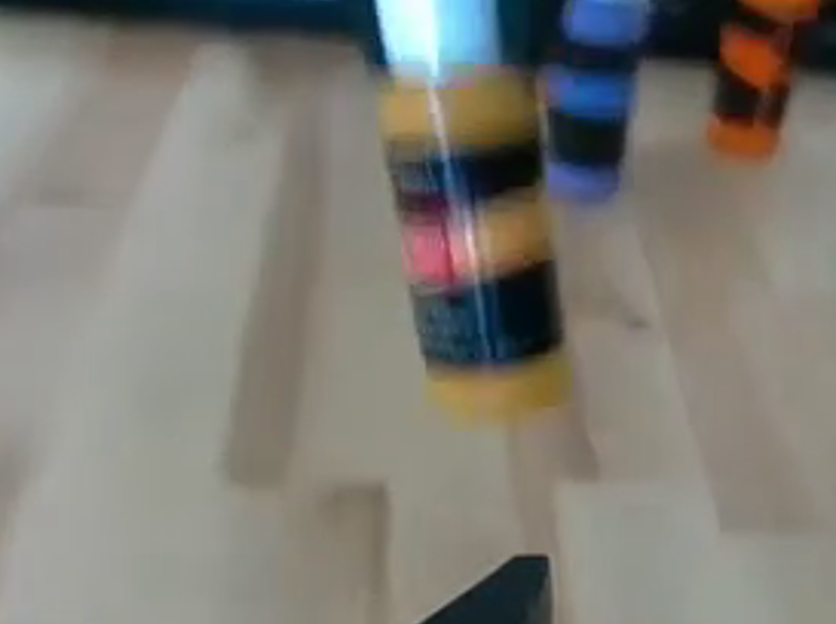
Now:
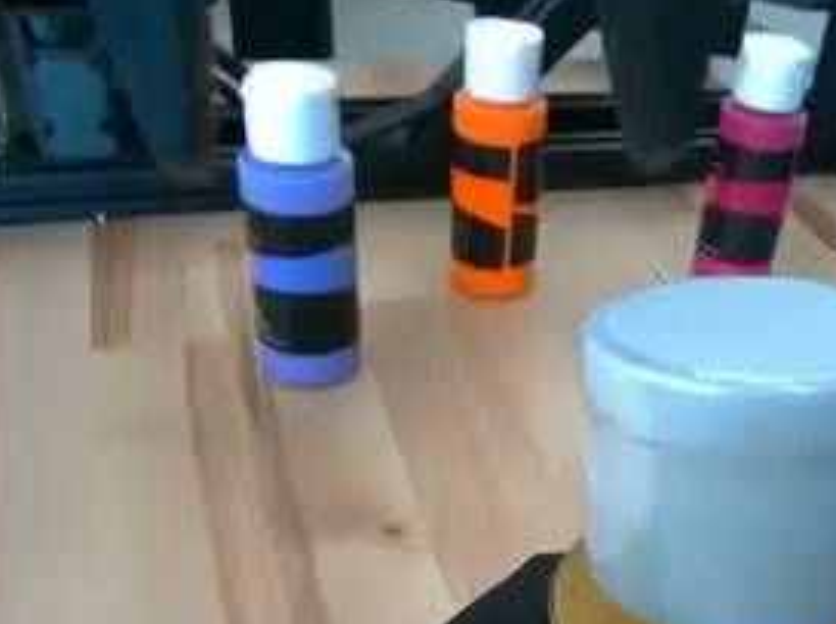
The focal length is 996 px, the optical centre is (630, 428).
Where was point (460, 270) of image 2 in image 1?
[717, 127]
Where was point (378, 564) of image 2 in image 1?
[624, 343]
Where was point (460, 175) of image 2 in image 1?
[731, 36]
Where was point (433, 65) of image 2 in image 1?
out of view
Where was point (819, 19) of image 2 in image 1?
out of view
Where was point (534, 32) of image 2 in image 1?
out of view
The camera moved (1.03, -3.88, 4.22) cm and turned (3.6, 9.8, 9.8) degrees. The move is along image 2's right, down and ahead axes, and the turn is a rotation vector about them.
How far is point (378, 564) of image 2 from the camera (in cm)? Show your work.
Match in image 1: (624, 343)
Lens distortion: small
Corrected for the turn = (624, 343) rotated by (-3.6, -9.8, -9.8) degrees = (444, 422)
Disparity in y = 422 − 564 = -142 px
Pixels from centre = 422 − 428 = -6 px
Depth = (focal length × move down − pixels from centre × move ahead) ÷ disparity = (996 × (-3.88) − (-6) × 4.22) ÷ (-142) = (-3864.48 − (-25.32)) ÷ (-142) = -3839.16 ÷ (-142) = 27.0 cm
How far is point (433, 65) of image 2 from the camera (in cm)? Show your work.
Match in image 1: out of view, so can't triangulate
Estimated depth ≈ 57.1 cm
